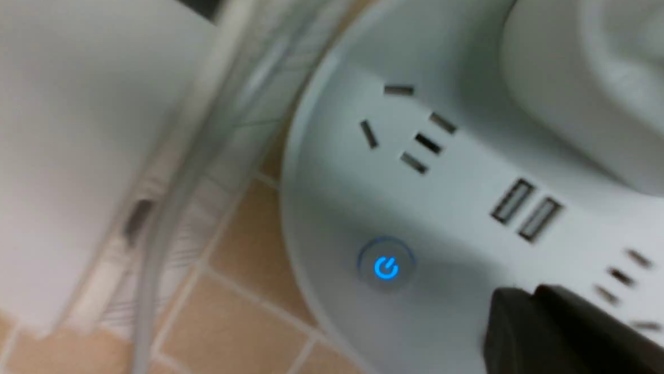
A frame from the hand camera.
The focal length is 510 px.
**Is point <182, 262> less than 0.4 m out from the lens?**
yes

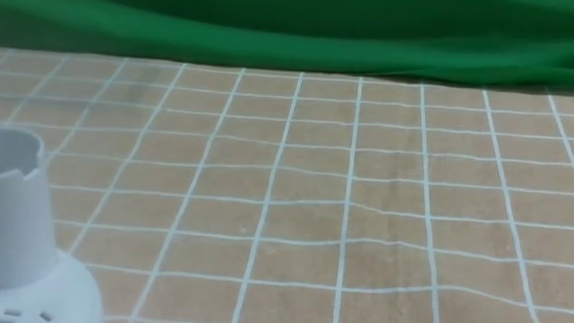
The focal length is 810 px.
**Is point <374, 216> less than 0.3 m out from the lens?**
no

